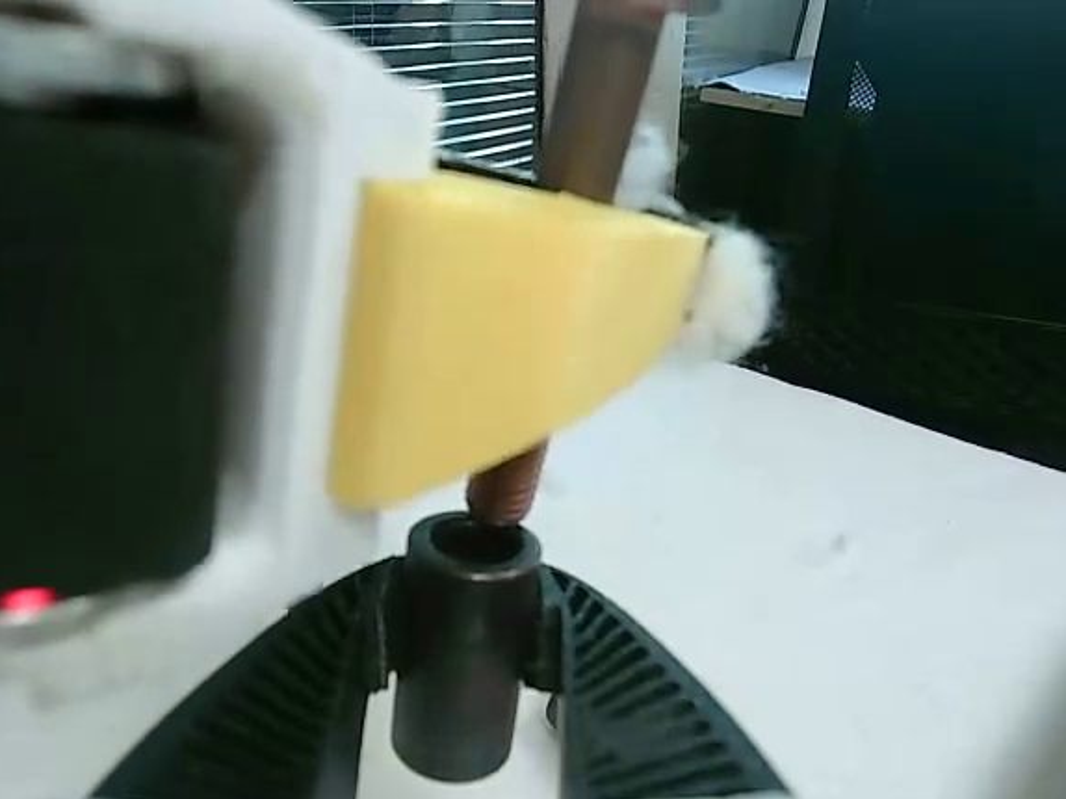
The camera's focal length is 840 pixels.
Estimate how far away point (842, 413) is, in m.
0.439
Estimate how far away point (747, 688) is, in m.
0.267
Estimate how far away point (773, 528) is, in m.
0.344
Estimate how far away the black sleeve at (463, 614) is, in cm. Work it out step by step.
Actual size: about 4.0 cm
Opposite edges: (433, 780), (481, 520)
Apparent size = sqrt((481 - 433)^2 + (780 - 520)^2) = 264 px
Distance = focal length * actual size / apparent size = 840 * 4.0 / 264 = 12.7 cm
